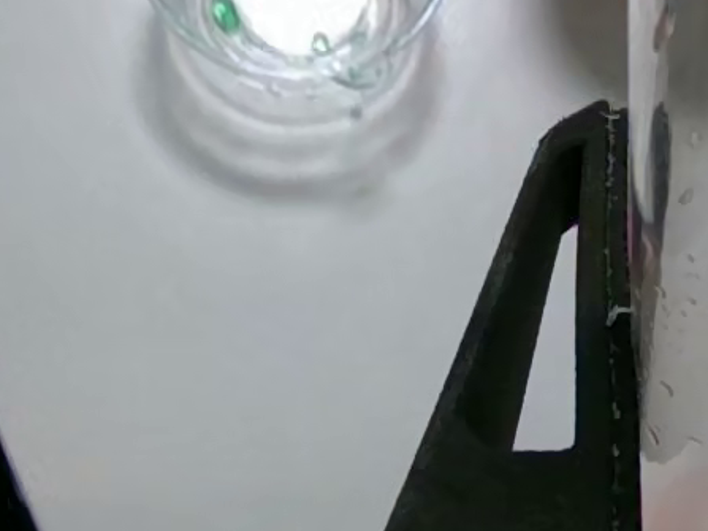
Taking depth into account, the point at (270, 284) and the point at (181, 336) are 0.03m apart.
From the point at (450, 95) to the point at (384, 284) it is 0.07m.
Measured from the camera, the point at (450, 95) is 0.34m away.
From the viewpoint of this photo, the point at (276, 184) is 0.33m away.
